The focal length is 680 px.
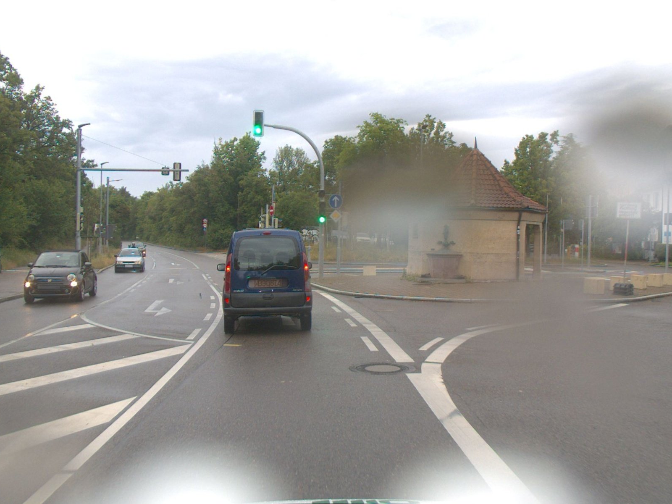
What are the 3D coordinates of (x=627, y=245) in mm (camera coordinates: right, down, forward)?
(31093, -670, 72507)

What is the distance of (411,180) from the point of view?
173ft

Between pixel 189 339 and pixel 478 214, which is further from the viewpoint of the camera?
pixel 478 214

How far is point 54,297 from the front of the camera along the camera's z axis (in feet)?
65.7

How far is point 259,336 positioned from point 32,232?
184 ft

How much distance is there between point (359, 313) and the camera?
15.6 m

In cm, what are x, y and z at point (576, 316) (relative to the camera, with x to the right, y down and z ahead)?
(565, 144, 1597)

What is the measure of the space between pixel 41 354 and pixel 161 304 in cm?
824

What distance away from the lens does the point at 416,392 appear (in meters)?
7.33

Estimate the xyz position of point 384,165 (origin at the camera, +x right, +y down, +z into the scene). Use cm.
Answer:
(402, -676, 5569)

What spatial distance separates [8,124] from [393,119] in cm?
3472

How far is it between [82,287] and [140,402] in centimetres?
1458

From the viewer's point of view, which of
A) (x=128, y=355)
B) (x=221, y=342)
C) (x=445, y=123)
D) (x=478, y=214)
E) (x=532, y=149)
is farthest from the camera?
(x=445, y=123)

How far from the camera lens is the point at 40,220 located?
61.3m

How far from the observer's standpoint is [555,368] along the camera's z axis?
8.96 metres

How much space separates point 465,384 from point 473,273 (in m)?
16.9

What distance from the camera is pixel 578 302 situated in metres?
19.2

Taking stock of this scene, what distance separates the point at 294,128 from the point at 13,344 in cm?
1912

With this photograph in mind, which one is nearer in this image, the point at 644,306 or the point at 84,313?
the point at 84,313

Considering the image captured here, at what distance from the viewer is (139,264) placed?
41.7 meters

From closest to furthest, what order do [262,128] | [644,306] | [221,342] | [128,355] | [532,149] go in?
[128,355], [221,342], [644,306], [262,128], [532,149]

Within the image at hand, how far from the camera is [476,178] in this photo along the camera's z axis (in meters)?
25.6

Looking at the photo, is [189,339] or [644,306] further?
[644,306]
